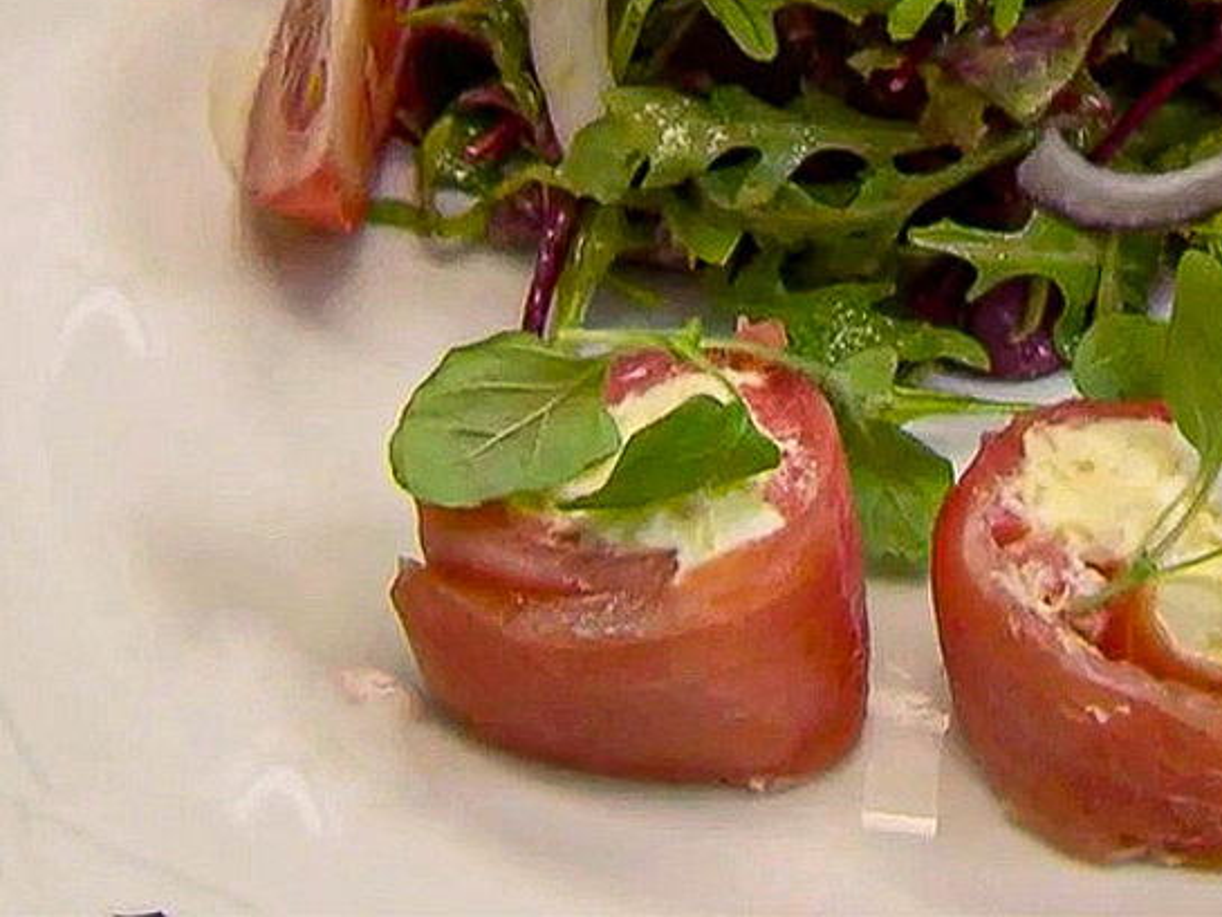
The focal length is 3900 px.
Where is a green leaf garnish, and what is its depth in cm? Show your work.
Position in the image: (503, 422)
Endpoints: (389, 458), (604, 391)
Span in the image = √((604 - 389)² + (458 - 391)²) = 225 px
Actual span ≈ 2.1 cm
Depth = focal length × actual span / span in the image = 3900 × 2.1 / 225 = 36.4 cm
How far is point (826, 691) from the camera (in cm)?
36.4
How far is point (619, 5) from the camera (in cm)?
43.2
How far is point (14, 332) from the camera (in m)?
0.402
